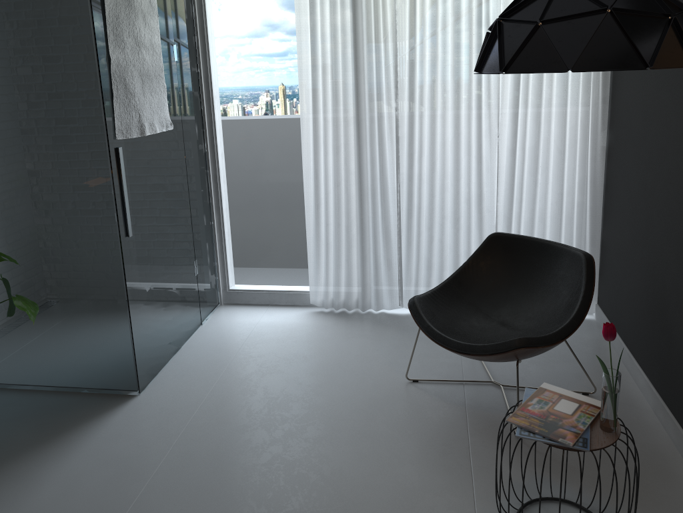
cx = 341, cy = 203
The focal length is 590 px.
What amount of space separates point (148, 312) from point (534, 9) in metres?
2.45

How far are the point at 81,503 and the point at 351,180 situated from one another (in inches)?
89.2

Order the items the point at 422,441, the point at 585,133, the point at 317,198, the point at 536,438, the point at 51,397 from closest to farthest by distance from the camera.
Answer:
the point at 536,438, the point at 422,441, the point at 51,397, the point at 585,133, the point at 317,198

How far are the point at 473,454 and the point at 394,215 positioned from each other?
1646 millimetres

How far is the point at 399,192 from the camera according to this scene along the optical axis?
12.3ft

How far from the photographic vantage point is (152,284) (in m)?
3.17

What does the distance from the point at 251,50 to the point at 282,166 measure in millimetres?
777

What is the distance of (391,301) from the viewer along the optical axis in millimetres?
3912

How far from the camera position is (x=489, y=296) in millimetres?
3144

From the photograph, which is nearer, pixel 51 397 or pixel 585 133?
pixel 51 397

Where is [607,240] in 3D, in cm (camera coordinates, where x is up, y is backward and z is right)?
(-22, -349, 157)

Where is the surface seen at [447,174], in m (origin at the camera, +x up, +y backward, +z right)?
(0.18, -3.70, 0.67)

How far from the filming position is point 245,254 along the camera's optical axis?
13.6 feet

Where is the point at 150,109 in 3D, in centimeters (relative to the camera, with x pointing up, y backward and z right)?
(50, -314, -102)

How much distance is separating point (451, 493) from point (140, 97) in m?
2.33

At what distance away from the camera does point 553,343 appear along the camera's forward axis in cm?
254

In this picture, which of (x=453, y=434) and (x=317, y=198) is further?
(x=317, y=198)

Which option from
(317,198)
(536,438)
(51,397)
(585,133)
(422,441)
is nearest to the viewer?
(536,438)

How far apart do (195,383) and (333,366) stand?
0.75 metres

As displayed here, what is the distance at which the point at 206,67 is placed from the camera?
3819mm

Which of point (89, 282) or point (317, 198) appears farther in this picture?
point (317, 198)

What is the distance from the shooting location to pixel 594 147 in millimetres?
3497

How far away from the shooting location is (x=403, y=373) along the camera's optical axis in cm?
315
